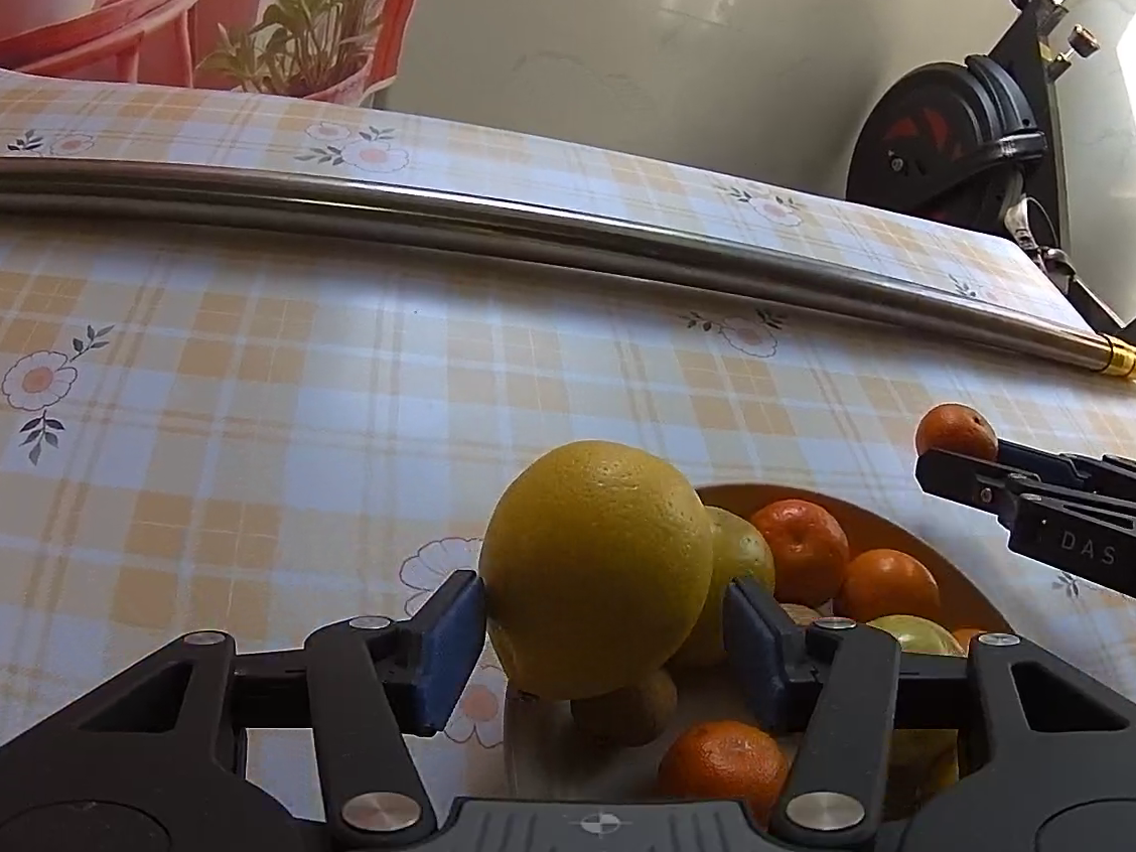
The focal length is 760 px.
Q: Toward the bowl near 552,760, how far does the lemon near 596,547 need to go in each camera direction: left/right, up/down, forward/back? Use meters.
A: 0.012 to the left, 0.064 down, 0.042 forward
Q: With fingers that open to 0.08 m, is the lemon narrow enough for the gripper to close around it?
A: Yep
